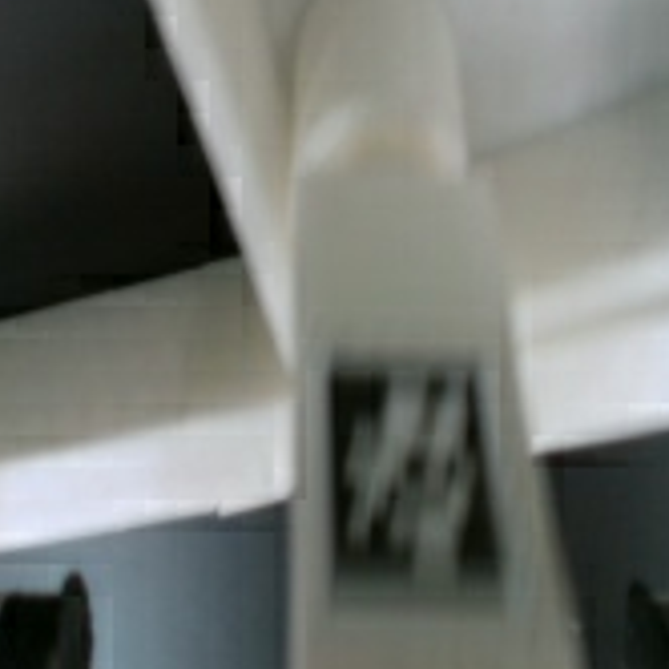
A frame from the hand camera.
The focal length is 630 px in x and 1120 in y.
Query: How far is it from the surface at (320, 272) over to the surface at (247, 18), in inches? Reply in plain English.
Result: The surface at (247, 18) lies at a distance from the surface at (320, 272) of about 2.0 inches.
Query: From the viewpoint of this shot, is the surface at (533, 247) under 2 inches away?
Result: No.
Query: Depth reading at the surface at (247, 18), in inches? Reply in plain English.
Result: As far as I can tell, the surface at (247, 18) is 4.7 inches from the camera.
Query: What's the range from the camera to the surface at (320, 272), in inches? Reply in plain English.
Result: From where the picture was taken, the surface at (320, 272) is about 3.2 inches away.
Query: From where the camera sits, does the surface at (614, 461) lie nearer than the surface at (308, 263)?
Result: No.
